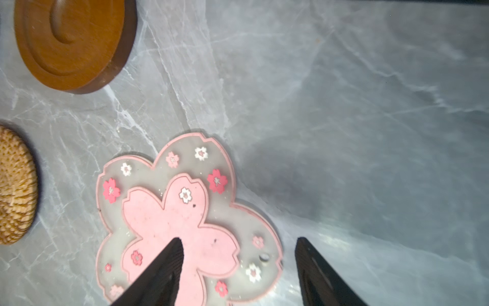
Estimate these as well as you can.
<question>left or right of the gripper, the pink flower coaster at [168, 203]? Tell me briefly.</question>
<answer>Hmm, left.</answer>
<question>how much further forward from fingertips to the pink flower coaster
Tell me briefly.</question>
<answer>0.038 m ahead.</answer>
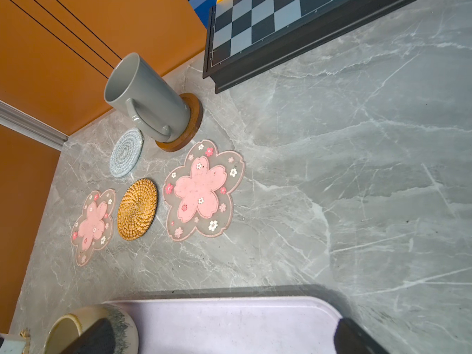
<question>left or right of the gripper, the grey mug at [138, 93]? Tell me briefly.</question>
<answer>Hmm, left.</answer>
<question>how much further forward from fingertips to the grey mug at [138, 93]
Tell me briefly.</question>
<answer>0.294 m ahead.</answer>
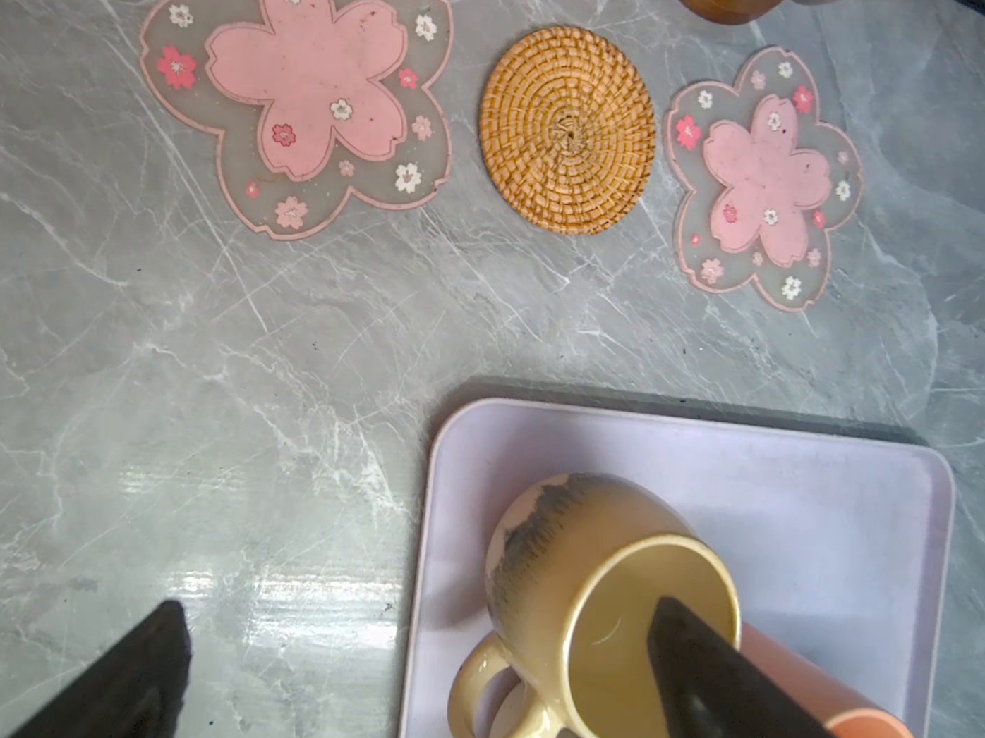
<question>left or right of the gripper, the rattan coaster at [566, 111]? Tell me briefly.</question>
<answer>Hmm, right.</answer>
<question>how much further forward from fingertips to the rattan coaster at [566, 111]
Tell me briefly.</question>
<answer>0.233 m ahead.</answer>
